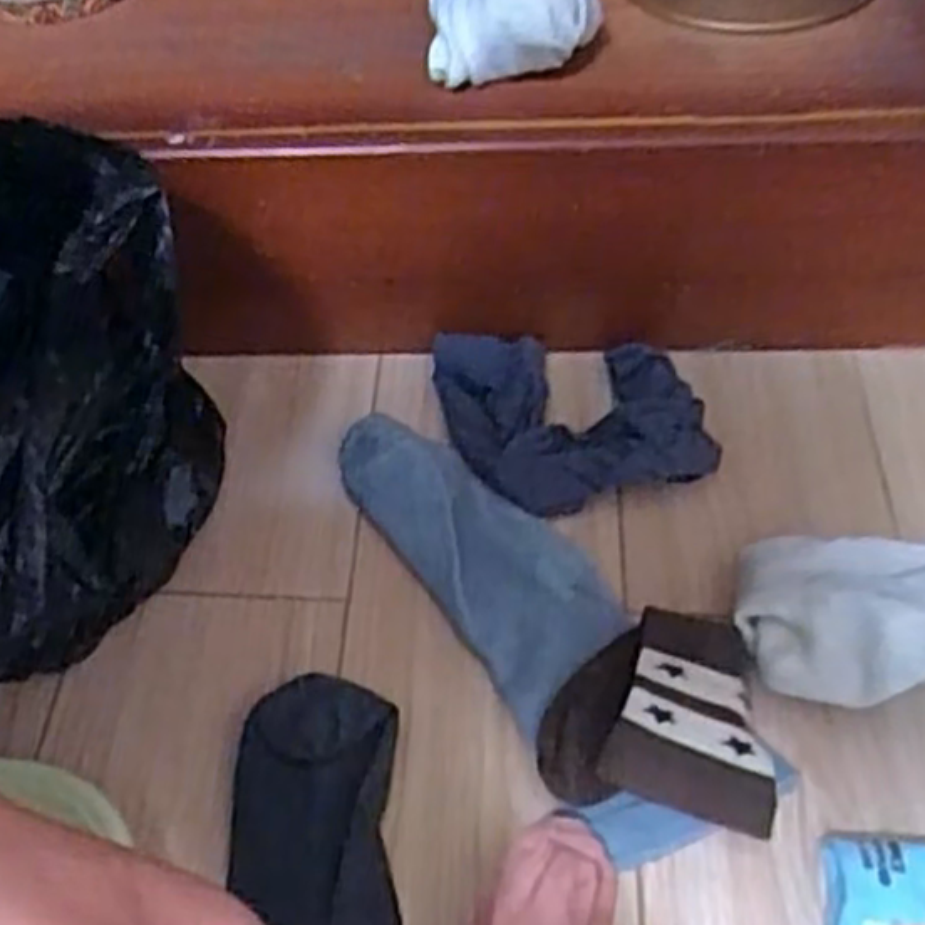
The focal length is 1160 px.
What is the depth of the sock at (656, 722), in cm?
46.2
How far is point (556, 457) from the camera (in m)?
0.567
